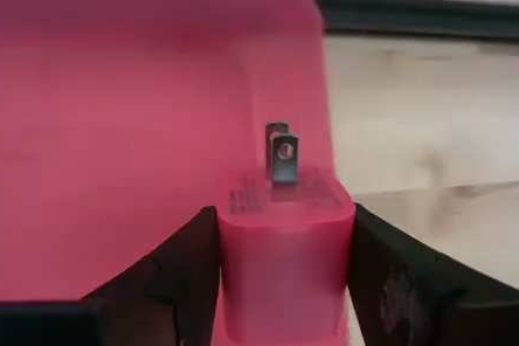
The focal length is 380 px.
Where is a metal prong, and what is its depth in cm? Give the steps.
Position in the image: (284, 147)
Endpoints: (285, 133), (285, 184)
Apparent size = 184 - 133 = 51 px
Physical size: about 1.4 cm
Distance from the camera = focal length * physical size / apparent size = 380 * 1.4 / 51 = 10.4 cm
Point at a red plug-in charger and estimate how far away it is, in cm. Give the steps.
Position in the image: (286, 210)
Endpoints: (221, 239), (351, 228)
Apparent size = sqrt((351 - 221)^2 + (239 - 228)^2) = 130 px
Physical size: about 3.0 cm
Distance from the camera = focal length * physical size / apparent size = 380 * 3.0 / 130 = 8.8 cm
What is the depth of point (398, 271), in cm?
7.0
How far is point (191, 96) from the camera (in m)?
0.195
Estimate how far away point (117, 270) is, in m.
0.182
